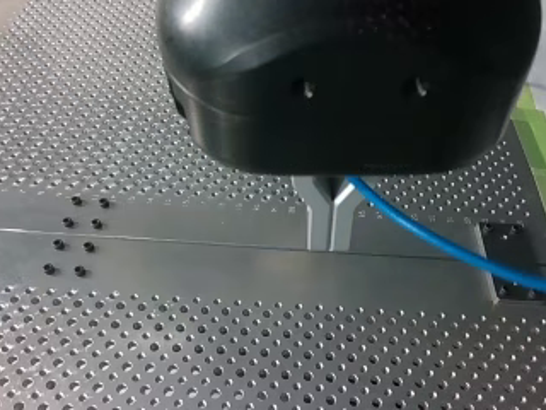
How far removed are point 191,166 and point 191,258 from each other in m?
0.14

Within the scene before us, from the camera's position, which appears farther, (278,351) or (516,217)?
(516,217)

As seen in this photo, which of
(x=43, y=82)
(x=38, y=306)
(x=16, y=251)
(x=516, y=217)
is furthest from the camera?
(x=43, y=82)

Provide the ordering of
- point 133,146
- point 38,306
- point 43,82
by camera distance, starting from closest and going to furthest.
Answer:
point 38,306, point 133,146, point 43,82

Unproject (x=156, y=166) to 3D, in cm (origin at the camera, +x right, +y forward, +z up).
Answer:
(-13.8, 62.1, 4.5)

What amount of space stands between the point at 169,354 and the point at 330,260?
18.6 cm

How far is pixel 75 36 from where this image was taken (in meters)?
0.79

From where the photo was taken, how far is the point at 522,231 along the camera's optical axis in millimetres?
573

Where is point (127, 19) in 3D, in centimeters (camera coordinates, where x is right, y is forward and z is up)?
(-22.8, 83.2, 28.9)

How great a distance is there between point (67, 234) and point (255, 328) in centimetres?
22.5

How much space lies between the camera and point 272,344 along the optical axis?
475 mm

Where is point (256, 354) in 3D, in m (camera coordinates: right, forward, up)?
(-0.015, 0.468, -0.136)

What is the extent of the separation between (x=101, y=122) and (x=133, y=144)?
2.41 inches

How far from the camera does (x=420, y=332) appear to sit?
0.49 meters

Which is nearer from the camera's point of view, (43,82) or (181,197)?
(181,197)

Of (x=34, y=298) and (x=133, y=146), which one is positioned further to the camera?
(x=133, y=146)

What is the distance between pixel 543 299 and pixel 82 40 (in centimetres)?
70.4

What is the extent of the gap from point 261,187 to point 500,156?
0.31 m

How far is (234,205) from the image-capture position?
585 millimetres

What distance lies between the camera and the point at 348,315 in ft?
1.64

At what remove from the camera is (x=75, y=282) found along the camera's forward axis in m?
0.51

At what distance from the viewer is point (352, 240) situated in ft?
1.84

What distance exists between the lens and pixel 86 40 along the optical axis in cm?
78.8
